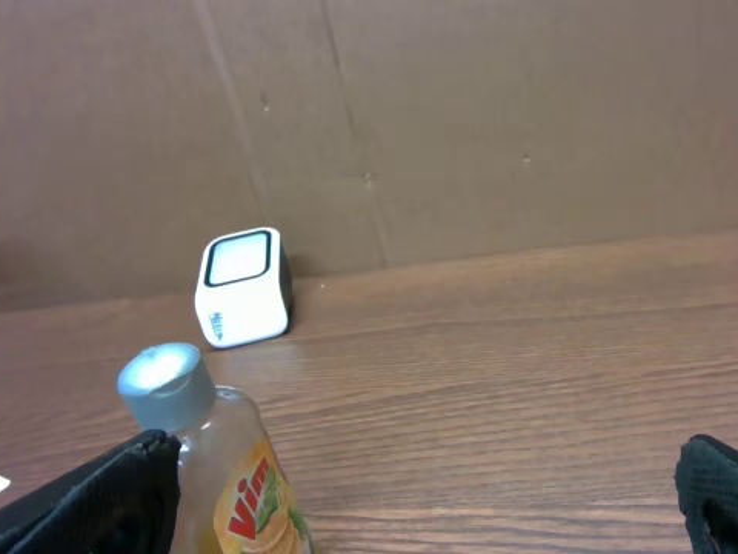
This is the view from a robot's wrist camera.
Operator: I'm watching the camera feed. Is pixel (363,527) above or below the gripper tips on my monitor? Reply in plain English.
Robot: Pixel (363,527) appears below the gripper tips in the picture.
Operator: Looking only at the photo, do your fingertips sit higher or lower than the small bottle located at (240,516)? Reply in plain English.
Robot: The fingertips are higher in the photo.
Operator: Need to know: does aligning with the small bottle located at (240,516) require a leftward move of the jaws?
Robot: Yes
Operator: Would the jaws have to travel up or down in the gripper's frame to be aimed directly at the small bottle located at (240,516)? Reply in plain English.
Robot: To aim directly at the small bottle located at (240,516), the end effector must shift, in its own frame, down.
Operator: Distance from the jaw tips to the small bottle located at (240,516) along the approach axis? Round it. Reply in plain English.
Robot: The approach-axis offset between the TCP and the small bottle located at (240,516) is 8 centimeters.
